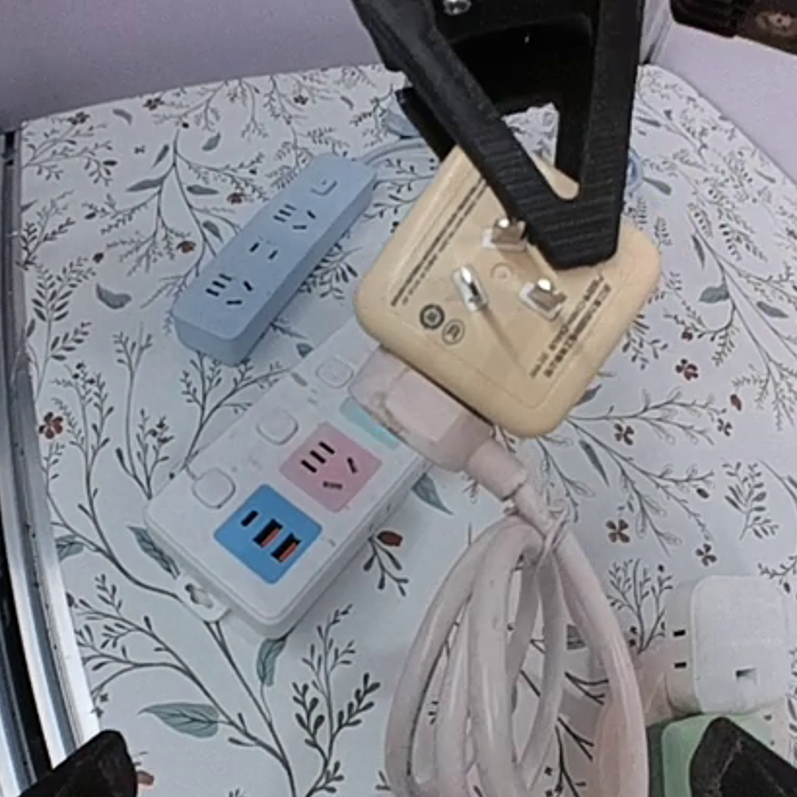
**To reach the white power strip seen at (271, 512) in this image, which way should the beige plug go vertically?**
Down

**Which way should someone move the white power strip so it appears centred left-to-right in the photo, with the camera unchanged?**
Right

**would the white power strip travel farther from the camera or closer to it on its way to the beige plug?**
Closer

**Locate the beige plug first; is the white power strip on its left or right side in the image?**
Left

